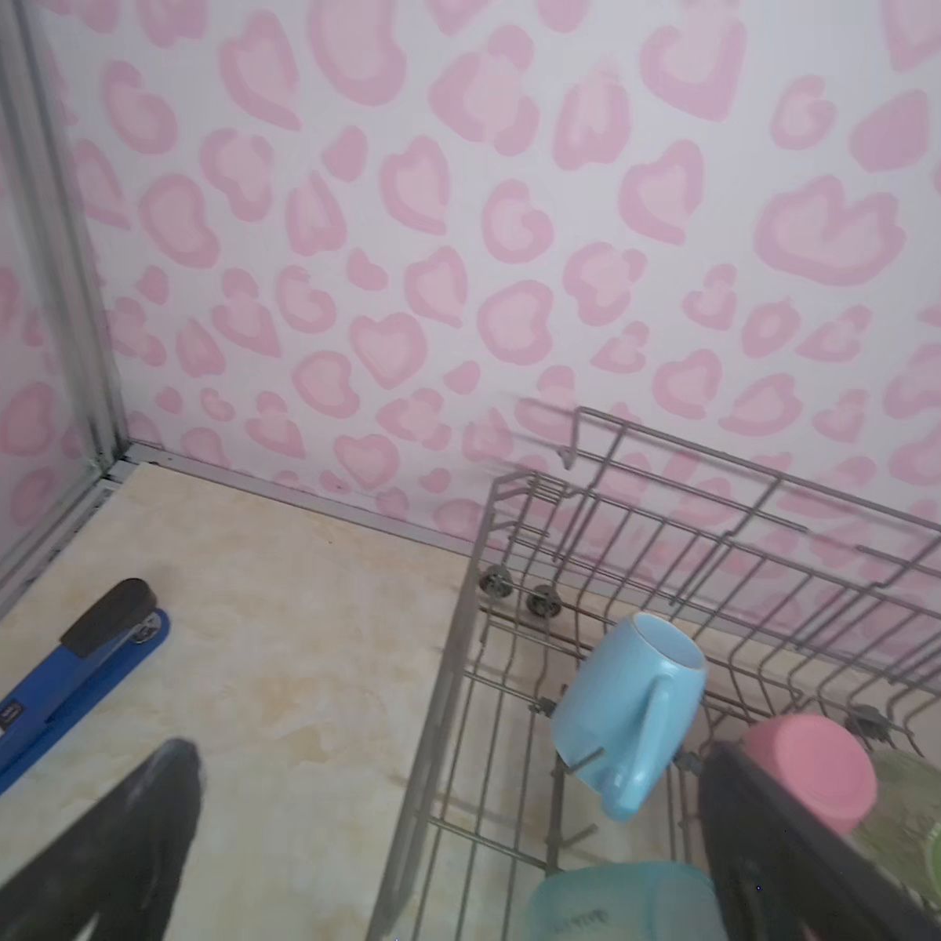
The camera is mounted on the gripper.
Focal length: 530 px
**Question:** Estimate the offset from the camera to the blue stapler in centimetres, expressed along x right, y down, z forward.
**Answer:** (-24.6, 11.6, 39.5)

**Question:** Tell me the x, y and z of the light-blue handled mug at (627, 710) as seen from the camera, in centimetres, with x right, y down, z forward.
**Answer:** (12.2, 14.7, 34.5)

